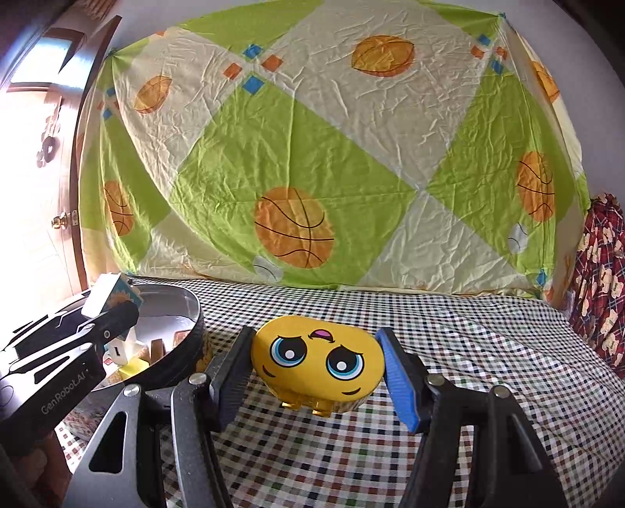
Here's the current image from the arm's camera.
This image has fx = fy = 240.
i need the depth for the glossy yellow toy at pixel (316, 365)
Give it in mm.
99 millimetres.

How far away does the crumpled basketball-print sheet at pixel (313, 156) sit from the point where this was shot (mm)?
406 millimetres.

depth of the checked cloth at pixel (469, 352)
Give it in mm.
270 millimetres.

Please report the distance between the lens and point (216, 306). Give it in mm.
416 millimetres.

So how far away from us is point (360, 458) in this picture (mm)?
145 millimetres.

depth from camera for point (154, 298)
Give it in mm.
333 millimetres.

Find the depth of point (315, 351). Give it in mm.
104 millimetres.

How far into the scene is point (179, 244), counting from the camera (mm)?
514 millimetres.

